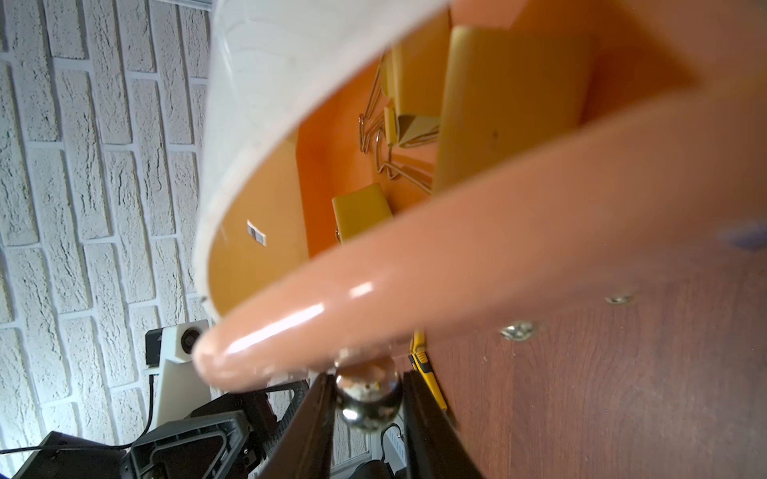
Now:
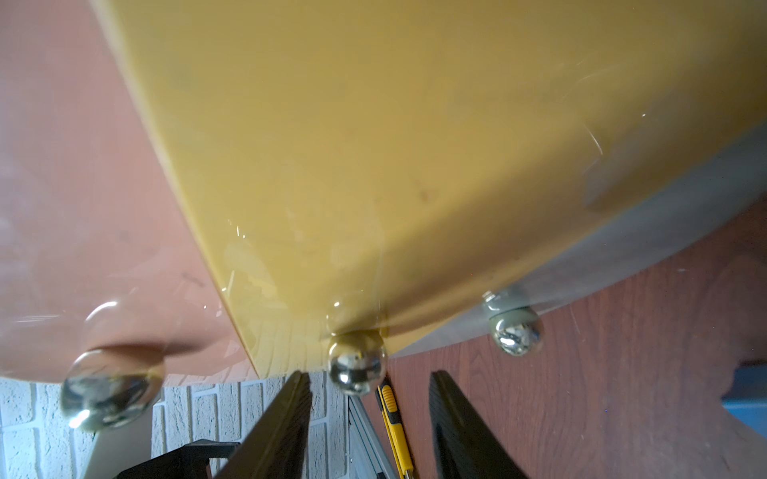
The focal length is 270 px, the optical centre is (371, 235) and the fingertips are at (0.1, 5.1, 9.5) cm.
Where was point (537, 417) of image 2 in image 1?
[587, 352]
